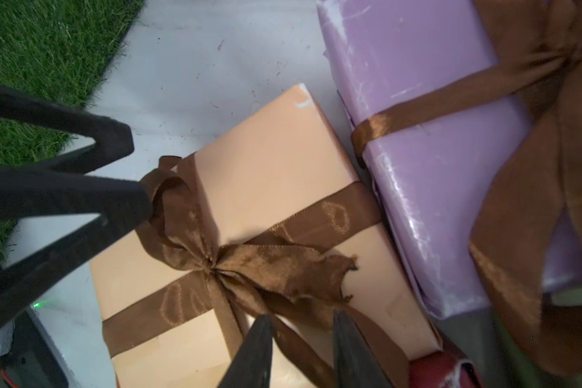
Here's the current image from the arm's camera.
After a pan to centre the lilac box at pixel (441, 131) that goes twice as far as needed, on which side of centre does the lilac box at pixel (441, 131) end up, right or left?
left
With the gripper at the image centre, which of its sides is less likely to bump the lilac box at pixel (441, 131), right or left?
left
